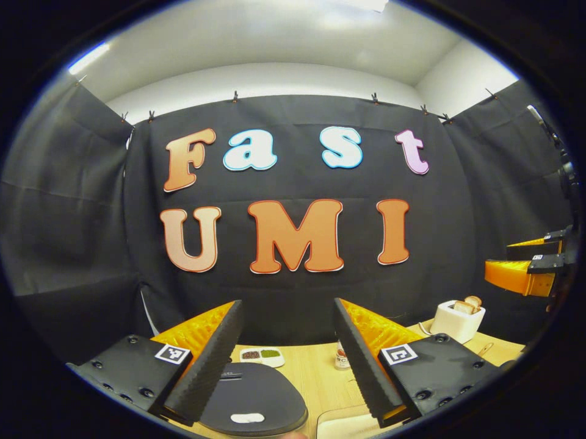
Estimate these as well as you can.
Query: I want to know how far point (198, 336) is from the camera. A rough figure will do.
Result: 3in
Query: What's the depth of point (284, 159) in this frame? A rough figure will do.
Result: 29in
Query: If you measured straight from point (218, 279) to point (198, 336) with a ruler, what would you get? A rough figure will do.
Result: 29in
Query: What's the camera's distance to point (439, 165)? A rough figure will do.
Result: 28in
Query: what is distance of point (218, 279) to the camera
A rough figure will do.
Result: 29in
